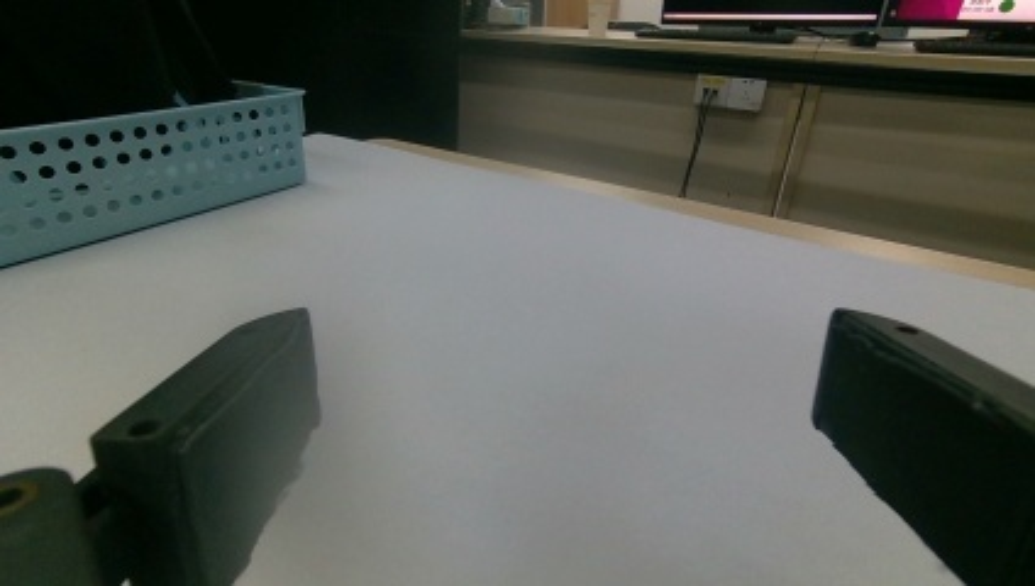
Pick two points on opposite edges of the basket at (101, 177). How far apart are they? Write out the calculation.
True span ≈ 7.9 cm
Edges: (138, 116), (160, 224)
Apparent span = √((160 - 138)² + (224 - 116)²) = 110 px
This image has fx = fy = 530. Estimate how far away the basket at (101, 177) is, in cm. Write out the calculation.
Depth = focal length · true span / apparent span = 530 · 7.9 / 110 = 38.1 cm
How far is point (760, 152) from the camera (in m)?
1.37
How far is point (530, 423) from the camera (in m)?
0.23
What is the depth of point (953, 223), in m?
1.23
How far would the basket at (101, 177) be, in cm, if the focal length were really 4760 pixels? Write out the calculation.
Depth = focal length · true span / apparent span = 4760 · 7.9 / 110 = 341.9 cm
